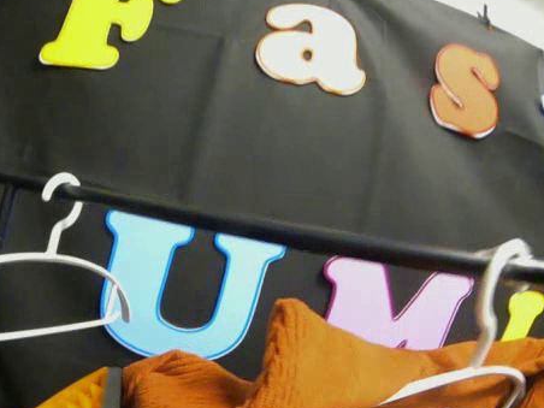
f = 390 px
closer: pixel x=182, y=21 or the black rail at pixel x=323, y=238 - The black rail at pixel x=323, y=238
lens-to-pixel x=250, y=1 distance - 0.76 meters
estimated depth of pixel x=175, y=60 - 0.71 meters
range to pixel x=348, y=51 - 0.77 meters
